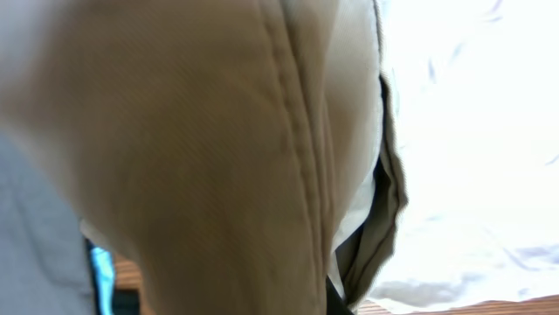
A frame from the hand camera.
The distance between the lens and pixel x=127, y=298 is 31.7 centimeters.
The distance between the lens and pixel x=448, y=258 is 29.2 centimeters.
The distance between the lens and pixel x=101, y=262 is 30.5 centimeters.
